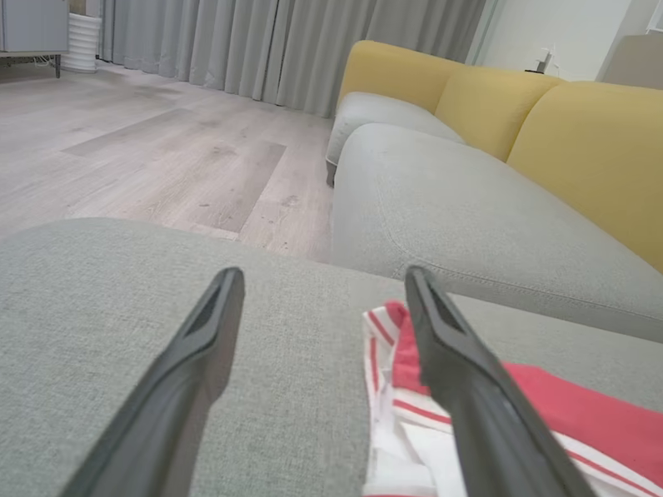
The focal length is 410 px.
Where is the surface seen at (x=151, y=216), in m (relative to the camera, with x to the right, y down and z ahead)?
(-0.520, -0.094, 1.160)

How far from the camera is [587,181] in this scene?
41.92 inches

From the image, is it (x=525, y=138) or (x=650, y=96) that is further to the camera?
(x=525, y=138)

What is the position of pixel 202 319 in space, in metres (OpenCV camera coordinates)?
(-0.028, 0.015, 0.086)

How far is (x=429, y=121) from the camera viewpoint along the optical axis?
1961mm

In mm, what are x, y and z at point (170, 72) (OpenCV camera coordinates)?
(-1355, -1486, 3372)

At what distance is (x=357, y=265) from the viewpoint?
0.640 metres

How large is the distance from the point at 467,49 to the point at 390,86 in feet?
3.632

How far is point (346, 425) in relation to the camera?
0.211 meters

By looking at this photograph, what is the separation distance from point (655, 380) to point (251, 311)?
329 mm

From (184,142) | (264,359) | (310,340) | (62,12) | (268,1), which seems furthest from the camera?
(268,1)

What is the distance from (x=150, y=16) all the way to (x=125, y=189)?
267.6 centimetres

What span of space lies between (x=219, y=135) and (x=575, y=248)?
185.2 centimetres

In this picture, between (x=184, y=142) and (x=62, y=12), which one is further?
(x=62, y=12)

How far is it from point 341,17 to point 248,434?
11.830 ft

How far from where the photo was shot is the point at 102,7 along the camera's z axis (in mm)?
3139

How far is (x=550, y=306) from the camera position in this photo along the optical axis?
0.552 meters

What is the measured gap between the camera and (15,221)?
95.6 centimetres

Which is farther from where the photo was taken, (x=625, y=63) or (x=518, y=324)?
(x=625, y=63)

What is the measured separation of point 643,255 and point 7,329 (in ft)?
3.353

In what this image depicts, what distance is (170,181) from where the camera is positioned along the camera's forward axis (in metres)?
1.409

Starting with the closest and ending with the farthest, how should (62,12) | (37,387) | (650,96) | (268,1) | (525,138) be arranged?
1. (37,387)
2. (650,96)
3. (525,138)
4. (62,12)
5. (268,1)

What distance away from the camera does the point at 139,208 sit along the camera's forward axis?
118.0 centimetres
